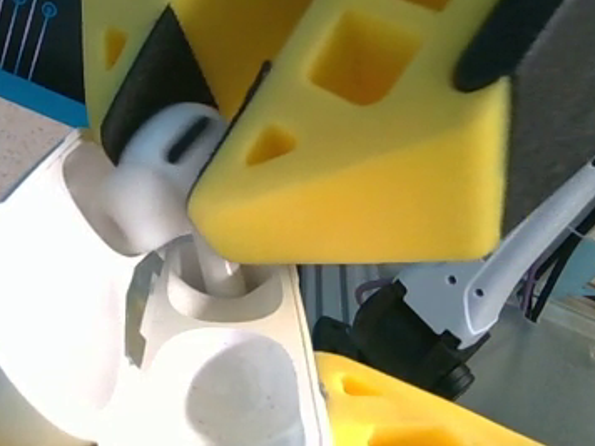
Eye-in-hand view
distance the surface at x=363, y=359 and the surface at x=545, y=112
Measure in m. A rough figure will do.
0.46 meters.

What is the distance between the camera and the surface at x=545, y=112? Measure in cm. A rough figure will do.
7 centimeters.

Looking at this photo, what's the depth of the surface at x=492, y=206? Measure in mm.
77 millimeters.

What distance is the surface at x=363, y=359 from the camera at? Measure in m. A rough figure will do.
0.52 meters.

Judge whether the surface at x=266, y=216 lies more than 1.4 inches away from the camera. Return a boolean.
True

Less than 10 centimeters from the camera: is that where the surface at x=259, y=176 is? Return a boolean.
True

